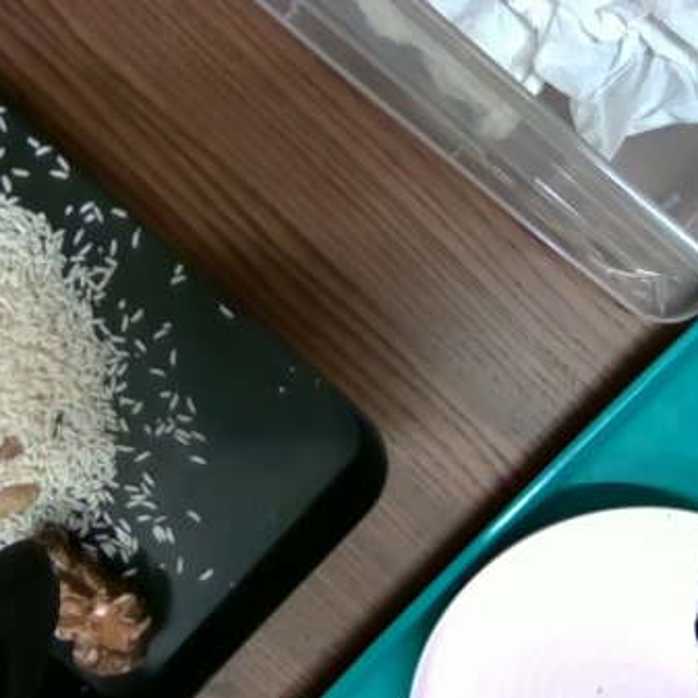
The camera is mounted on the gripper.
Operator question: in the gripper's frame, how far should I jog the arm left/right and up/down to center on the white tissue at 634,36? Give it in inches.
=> right by 3.4in; up by 2.6in
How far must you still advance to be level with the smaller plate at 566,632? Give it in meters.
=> approximately 0.133m
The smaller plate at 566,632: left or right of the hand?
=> right
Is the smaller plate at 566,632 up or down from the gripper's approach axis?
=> down
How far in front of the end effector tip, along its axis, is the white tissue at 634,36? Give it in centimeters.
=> approximately 18.2cm
